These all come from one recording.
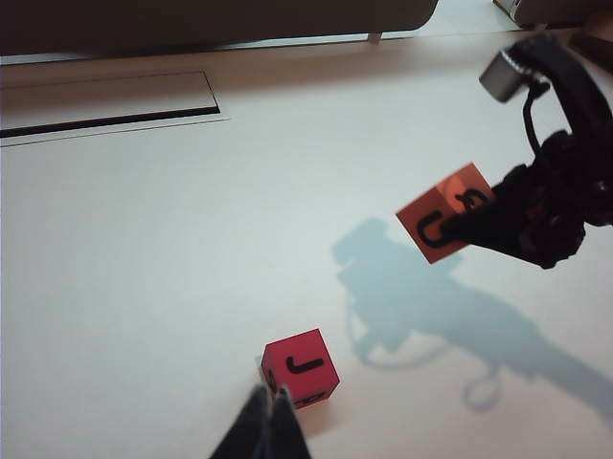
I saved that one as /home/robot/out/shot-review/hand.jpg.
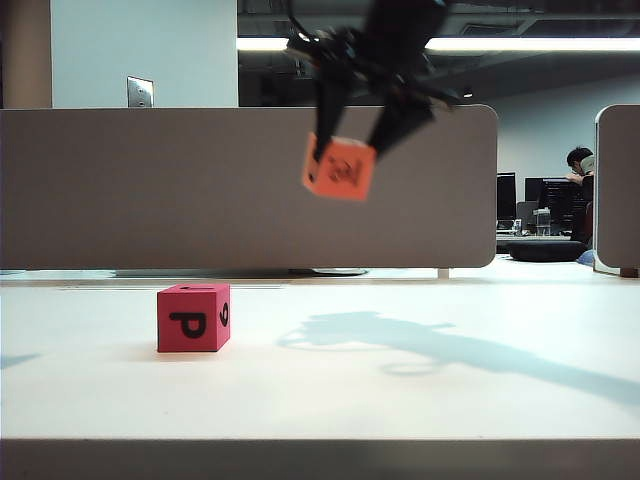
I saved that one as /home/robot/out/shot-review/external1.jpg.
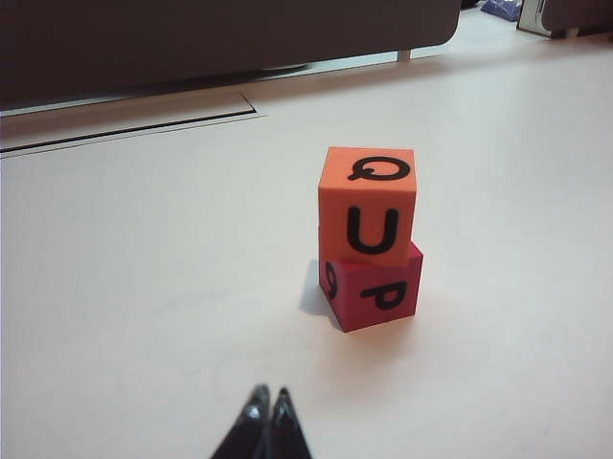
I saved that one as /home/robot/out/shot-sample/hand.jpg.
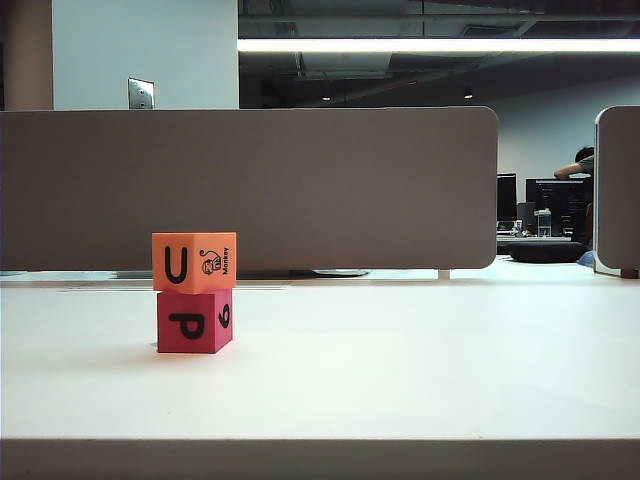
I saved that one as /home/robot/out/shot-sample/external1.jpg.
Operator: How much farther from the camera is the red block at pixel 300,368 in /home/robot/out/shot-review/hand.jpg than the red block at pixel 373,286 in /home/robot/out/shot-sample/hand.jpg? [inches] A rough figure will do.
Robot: 4 inches
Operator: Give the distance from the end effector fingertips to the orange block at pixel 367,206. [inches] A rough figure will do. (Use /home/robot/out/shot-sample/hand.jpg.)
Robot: 6 inches
